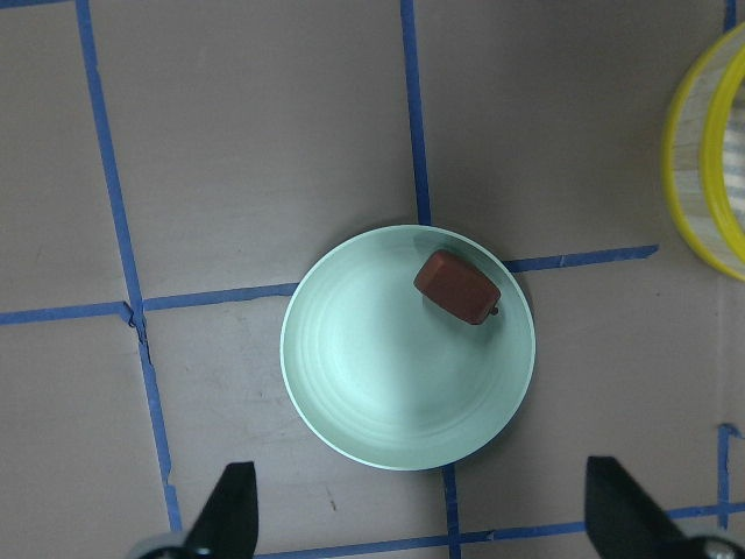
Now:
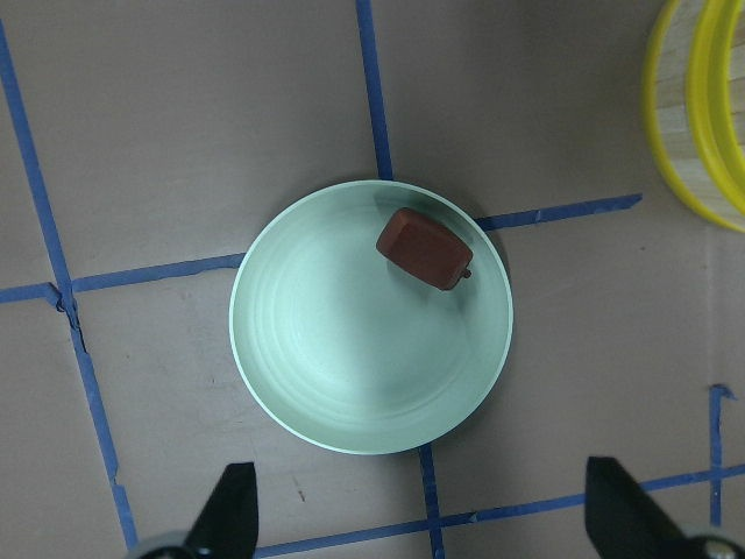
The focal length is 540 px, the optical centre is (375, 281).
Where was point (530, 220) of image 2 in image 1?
[554, 265]
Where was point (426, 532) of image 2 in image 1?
[446, 547]
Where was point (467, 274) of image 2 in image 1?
[494, 311]
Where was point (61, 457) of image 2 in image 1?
[121, 456]
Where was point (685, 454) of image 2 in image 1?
[693, 488]
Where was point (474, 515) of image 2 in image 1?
[491, 533]
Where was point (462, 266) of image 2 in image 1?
[491, 303]
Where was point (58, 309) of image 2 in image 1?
[130, 325]
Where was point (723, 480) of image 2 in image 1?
[730, 515]
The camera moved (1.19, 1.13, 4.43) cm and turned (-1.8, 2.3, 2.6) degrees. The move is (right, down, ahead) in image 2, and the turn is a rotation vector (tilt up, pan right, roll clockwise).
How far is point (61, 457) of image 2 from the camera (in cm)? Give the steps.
In image 1: (121, 456)
Lens distortion: small
Without the rotation = (121, 456) rotated by (1.8, -2.3, -2.6) degrees = (105, 453)
Parallax in x = 105 - 61 = 44 px
Pixels from centre = 105 - 375 = -270 px
Depth = (focal length * move right - pixels from centre * move ahead) / parallax = (540 * 1.19 - (-270) * 4.43) / 44 = (642.6 - (-1196.1)) / 44 = 1838.7 / 44 = 41.8 cm
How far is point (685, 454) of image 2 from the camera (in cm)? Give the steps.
In image 1: (693, 488)
Lens distortion: small
Without the rotation = (693, 488) rotated by (1.8, -2.3, -2.6) degrees = (670, 451)
Parallax in x = 670 - 685 = -15 px
Pixels from centre = 670 - 375 = 295 px
Depth = (focal length * move right - pixels from centre * move ahead) / parallax = (540 * 1.19 - 295 * 4.43) / (-15) = (642.6 - 1306.85) / (-15) = -664.25 / (-15) = 44.3 cm
